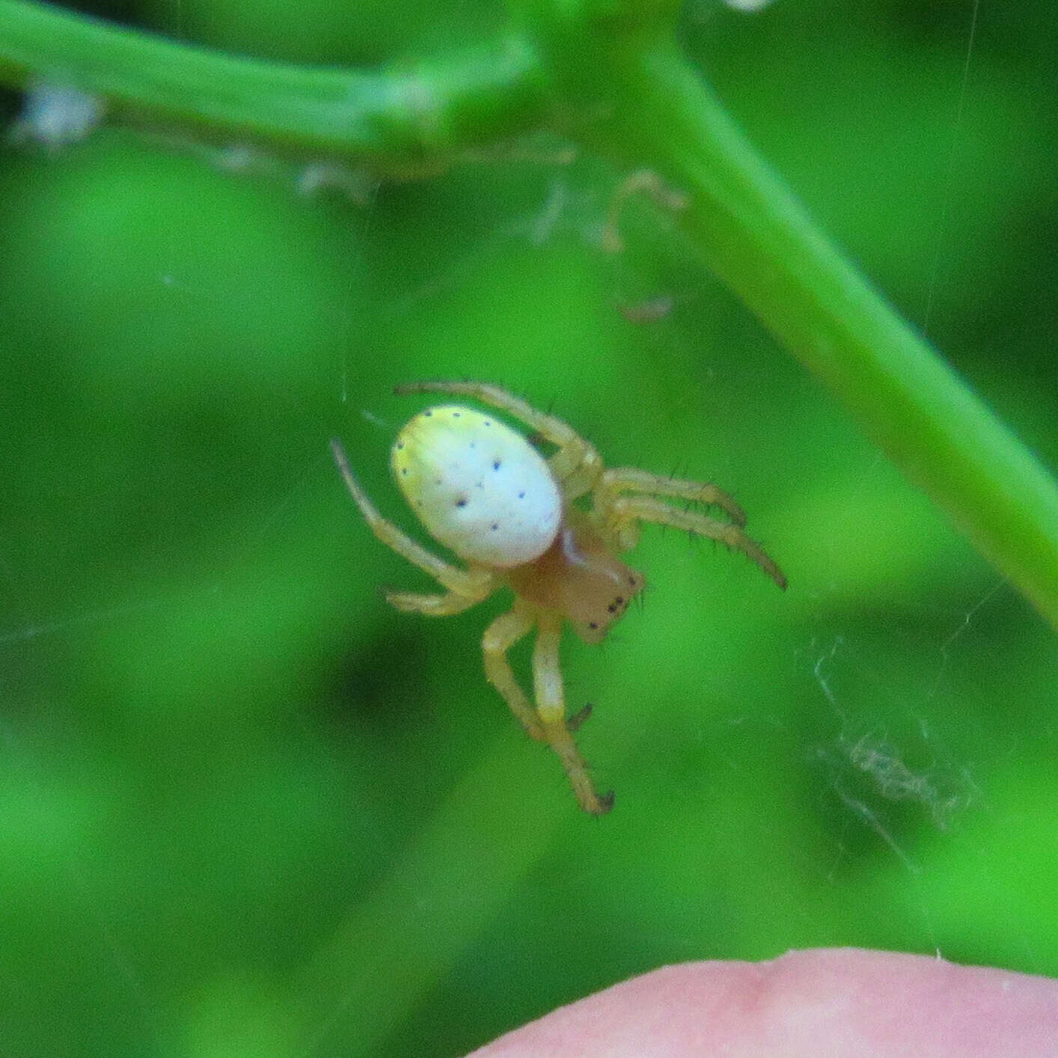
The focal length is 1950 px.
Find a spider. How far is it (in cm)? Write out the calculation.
Position in the image: (531, 541)
Edge pixels: (404, 385), (610, 807)
Span in the image = sqrt((610 - 404)**2 + (807 - 385)**2) = 470 px
Actual span ~ 1.0 cm
Depth = focal length * actual span / span in the image = 1950 * 1.0 / 470 = 4.1 cm
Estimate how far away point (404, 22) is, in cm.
4.7
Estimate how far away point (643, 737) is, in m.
0.045
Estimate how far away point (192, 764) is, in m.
0.048
